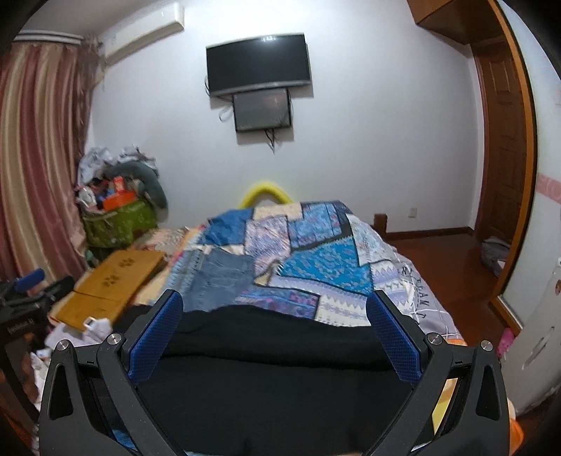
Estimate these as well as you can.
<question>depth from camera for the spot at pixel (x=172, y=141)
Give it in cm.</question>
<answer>About 148.9 cm</answer>
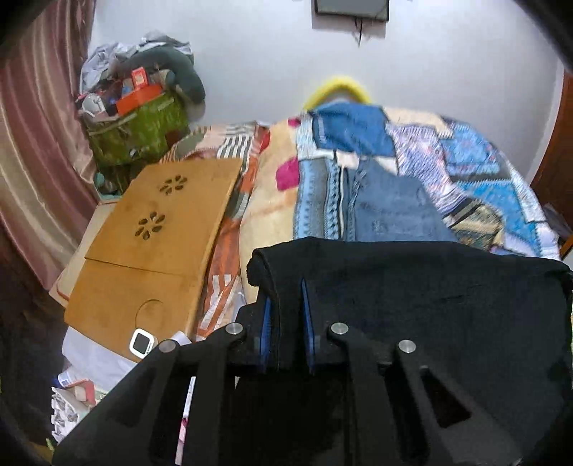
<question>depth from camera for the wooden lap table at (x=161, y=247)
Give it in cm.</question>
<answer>About 36.6 cm</answer>
